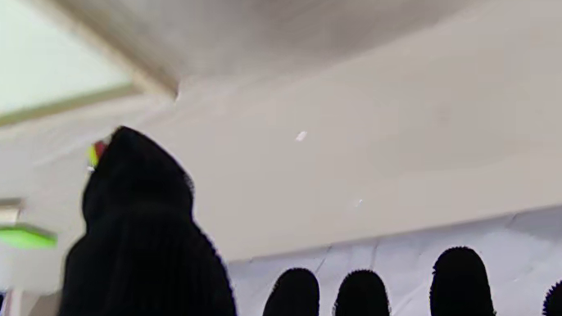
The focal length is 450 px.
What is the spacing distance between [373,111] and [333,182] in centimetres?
10.7

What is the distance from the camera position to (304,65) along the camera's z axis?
22.6 centimetres

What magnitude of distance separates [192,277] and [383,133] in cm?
22.9

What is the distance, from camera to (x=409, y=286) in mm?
499

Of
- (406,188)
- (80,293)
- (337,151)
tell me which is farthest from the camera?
(406,188)

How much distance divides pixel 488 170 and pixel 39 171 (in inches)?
13.32

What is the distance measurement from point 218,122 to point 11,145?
0.495 ft

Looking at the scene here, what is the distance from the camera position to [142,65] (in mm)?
230

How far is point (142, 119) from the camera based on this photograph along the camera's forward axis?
29.0 centimetres

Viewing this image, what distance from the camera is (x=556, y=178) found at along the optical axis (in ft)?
1.028

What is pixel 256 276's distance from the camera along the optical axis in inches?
25.89

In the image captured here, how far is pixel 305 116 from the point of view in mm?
269

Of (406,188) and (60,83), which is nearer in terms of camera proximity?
(60,83)

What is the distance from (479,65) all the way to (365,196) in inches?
7.18

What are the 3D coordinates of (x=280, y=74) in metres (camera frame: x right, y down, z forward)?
(0.001, -0.042, 0.235)

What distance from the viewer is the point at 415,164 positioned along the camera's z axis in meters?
0.314

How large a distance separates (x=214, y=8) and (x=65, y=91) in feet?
0.360

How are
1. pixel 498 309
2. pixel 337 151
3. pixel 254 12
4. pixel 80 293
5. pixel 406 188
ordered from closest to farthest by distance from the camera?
1. pixel 80 293
2. pixel 254 12
3. pixel 337 151
4. pixel 406 188
5. pixel 498 309

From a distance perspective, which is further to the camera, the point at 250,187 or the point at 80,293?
the point at 250,187

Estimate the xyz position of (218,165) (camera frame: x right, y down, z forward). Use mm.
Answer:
(-44, 7, 341)

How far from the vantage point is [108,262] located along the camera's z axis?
65 millimetres

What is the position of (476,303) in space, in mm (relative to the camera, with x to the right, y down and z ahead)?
(51, 38, 108)
